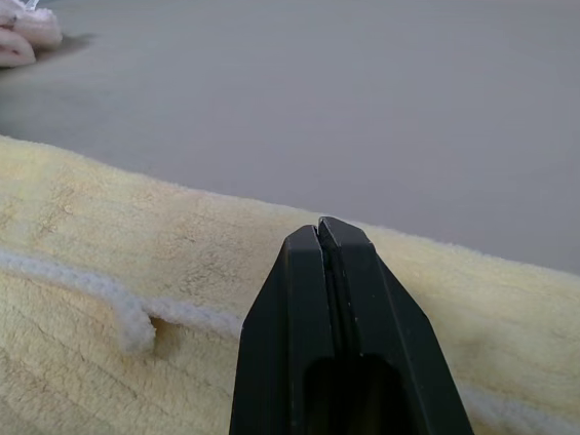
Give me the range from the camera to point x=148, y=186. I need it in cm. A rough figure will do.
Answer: 19cm
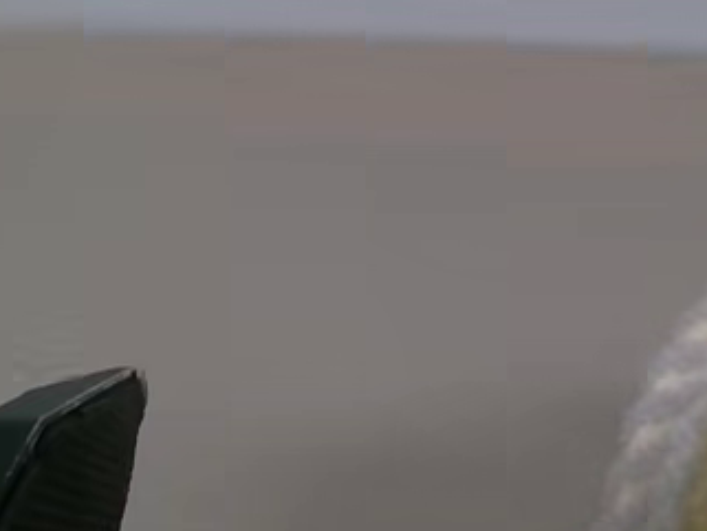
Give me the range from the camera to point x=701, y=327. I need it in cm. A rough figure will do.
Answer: 11cm
